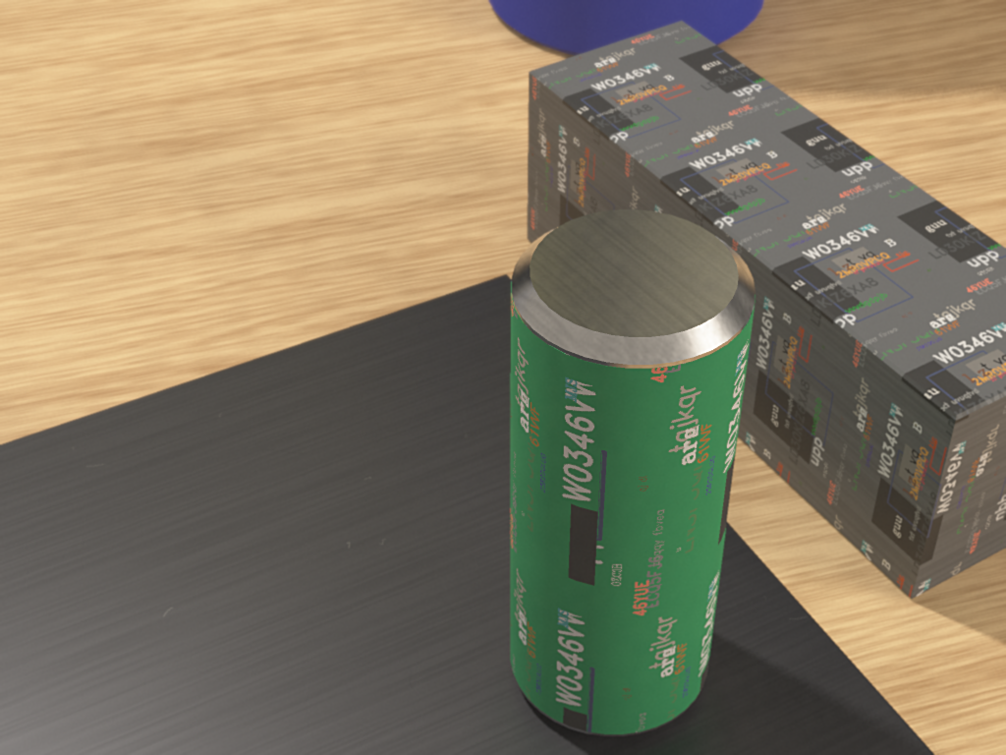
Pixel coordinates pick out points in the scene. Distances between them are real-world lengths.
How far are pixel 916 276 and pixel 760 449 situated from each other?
0.075 metres

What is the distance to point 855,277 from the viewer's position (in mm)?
454

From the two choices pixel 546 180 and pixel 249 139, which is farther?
pixel 249 139

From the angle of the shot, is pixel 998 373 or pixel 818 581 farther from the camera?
pixel 818 581

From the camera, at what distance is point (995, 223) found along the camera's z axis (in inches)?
23.29

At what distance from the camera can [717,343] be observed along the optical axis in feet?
1.112

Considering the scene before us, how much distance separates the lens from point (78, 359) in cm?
53.6

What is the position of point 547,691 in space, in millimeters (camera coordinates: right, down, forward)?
(11, 80, 415)

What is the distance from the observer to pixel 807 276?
0.455 m

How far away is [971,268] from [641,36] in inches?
6.07

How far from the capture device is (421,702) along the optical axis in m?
0.431

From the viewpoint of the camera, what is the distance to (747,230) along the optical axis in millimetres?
471

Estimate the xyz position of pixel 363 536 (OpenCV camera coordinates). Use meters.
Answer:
(-0.041, 0.046, 0.476)

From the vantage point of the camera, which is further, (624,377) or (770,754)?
(770,754)

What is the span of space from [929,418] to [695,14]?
0.292 meters

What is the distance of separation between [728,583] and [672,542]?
95mm

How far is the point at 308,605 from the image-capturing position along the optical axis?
0.456 meters
